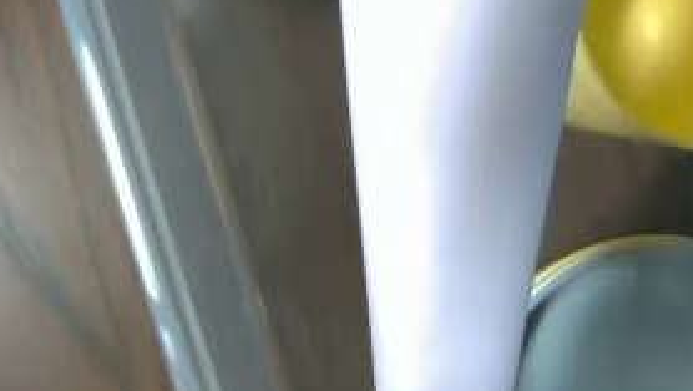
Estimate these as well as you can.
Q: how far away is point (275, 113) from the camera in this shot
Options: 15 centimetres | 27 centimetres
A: 27 centimetres
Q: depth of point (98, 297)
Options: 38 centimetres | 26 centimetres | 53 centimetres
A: 26 centimetres
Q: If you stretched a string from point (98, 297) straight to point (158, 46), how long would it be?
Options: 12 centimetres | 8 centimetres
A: 8 centimetres
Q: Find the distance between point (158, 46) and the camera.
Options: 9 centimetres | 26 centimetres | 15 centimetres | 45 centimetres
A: 26 centimetres
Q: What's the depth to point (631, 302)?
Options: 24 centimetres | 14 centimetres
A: 24 centimetres
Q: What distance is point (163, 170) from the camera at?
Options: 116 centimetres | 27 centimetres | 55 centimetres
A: 27 centimetres
